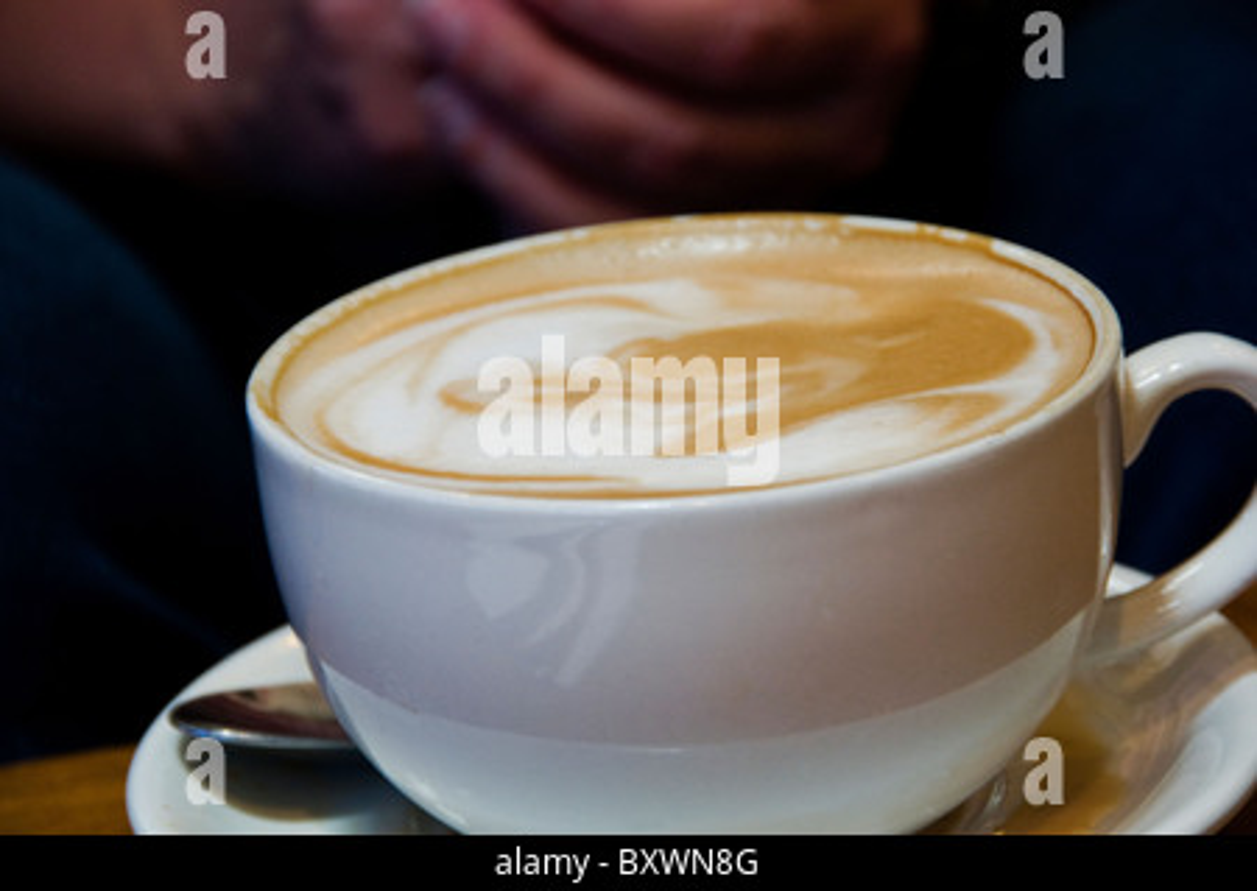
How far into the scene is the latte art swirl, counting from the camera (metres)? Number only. 0.303
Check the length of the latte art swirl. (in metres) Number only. 0.100
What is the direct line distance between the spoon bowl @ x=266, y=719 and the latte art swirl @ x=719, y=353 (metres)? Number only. 0.077
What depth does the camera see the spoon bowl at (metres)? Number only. 0.320
